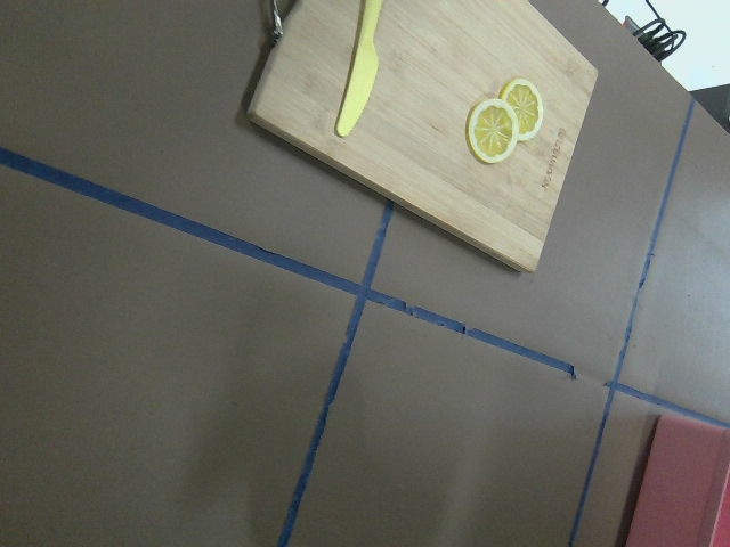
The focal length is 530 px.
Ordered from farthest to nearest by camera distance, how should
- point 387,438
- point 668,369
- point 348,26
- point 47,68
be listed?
point 668,369 → point 387,438 → point 348,26 → point 47,68

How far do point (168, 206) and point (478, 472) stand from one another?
0.411 metres

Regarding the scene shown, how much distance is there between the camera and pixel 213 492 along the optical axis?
416 millimetres

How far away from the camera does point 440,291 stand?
51.6cm

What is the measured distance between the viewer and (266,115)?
396mm

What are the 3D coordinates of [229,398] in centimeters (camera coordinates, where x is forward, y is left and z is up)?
(41.6, 10.6, -9.5)

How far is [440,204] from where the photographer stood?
1.598ft

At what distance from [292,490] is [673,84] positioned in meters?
0.677

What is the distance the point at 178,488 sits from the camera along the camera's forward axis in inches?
15.78

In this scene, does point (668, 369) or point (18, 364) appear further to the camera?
point (668, 369)

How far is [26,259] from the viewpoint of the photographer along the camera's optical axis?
338 millimetres

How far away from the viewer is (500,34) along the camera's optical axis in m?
0.504

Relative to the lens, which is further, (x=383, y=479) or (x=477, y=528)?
(x=477, y=528)

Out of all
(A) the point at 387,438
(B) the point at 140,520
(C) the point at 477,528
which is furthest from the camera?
(C) the point at 477,528

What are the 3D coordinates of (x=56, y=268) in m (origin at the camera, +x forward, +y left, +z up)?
(0.347, 0.203, 0.005)

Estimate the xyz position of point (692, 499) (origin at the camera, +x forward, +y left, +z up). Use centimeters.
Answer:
(65.8, -40.8, -27.9)

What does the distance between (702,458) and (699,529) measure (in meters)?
0.084

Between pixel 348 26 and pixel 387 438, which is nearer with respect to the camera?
pixel 348 26

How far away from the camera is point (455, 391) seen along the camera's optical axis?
1.762 ft

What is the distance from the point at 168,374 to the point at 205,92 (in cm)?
20.8

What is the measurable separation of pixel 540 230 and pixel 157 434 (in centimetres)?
41.0

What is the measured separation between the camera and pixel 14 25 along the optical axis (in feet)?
1.061

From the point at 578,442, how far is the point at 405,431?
267mm
